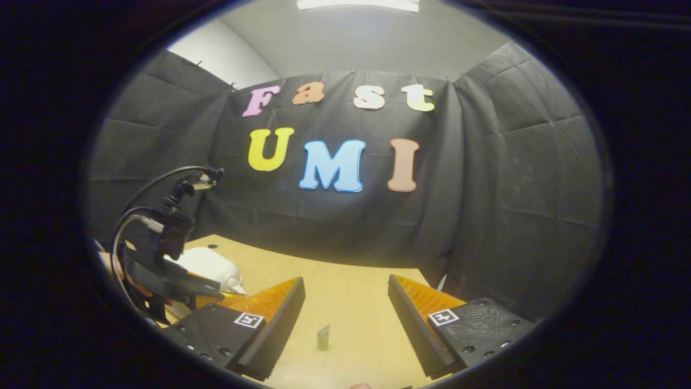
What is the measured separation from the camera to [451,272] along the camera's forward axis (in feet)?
2.538

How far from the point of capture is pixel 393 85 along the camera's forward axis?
0.782 m

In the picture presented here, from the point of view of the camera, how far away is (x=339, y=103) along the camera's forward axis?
2.776 ft

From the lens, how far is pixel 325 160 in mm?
883

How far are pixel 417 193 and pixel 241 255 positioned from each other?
88.1 centimetres

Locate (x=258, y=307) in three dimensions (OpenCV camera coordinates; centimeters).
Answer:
(-5.2, 6.7, 8.5)

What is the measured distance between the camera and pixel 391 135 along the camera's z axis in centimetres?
81.8

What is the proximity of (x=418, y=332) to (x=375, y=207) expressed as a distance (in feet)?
2.666

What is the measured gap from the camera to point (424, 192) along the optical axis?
2.682 ft

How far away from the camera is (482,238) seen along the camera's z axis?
60.9cm

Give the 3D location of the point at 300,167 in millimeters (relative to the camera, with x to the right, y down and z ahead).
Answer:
(-220, -264, 902)

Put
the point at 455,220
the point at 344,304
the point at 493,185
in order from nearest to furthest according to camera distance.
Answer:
the point at 344,304 → the point at 493,185 → the point at 455,220

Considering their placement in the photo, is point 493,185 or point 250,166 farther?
point 250,166

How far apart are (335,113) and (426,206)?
0.747 meters

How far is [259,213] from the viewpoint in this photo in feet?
3.073

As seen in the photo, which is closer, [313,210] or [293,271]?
[293,271]

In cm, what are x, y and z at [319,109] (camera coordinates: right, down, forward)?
(-13.4, -66.8, 86.8)

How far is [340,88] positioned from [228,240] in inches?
45.86

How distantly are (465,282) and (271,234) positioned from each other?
1.075 m

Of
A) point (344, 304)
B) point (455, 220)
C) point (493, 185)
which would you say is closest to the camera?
point (344, 304)

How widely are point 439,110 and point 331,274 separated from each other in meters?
1.095

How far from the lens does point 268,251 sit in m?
0.744

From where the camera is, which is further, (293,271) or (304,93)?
(304,93)
